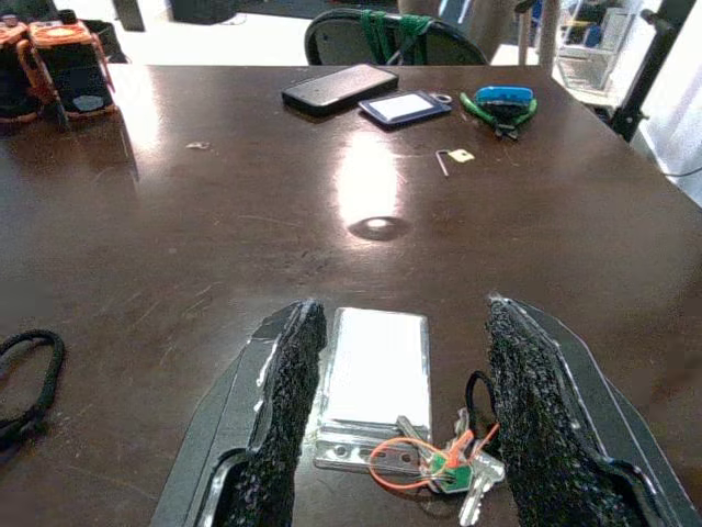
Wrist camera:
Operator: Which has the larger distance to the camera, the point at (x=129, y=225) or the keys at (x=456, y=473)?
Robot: point at (x=129, y=225)
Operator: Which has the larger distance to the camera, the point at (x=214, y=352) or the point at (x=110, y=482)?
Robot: point at (x=214, y=352)
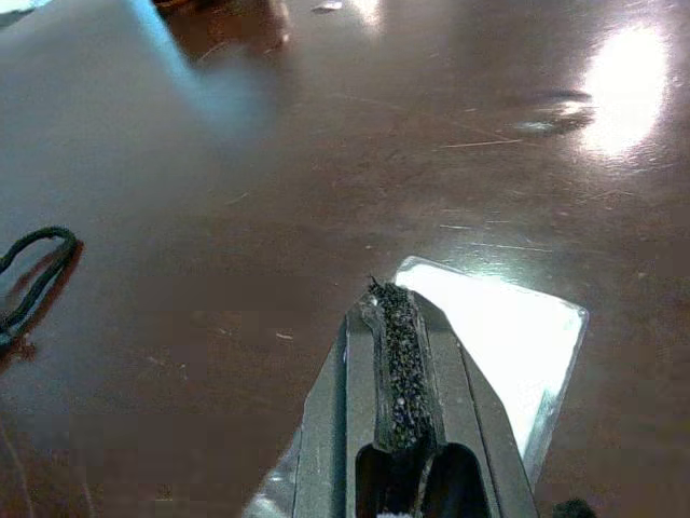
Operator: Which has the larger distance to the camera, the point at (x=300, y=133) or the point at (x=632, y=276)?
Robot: point at (x=300, y=133)
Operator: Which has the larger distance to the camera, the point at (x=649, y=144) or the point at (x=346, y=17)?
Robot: point at (x=346, y=17)
